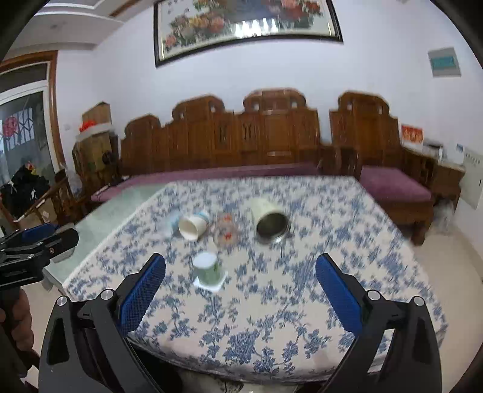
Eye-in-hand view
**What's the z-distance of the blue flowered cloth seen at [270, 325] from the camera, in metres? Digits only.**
0.266

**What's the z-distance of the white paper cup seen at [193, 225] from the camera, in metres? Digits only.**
0.494

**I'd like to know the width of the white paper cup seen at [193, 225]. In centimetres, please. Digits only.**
9.0

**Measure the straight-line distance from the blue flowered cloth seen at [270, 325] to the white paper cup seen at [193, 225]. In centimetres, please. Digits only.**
32.5

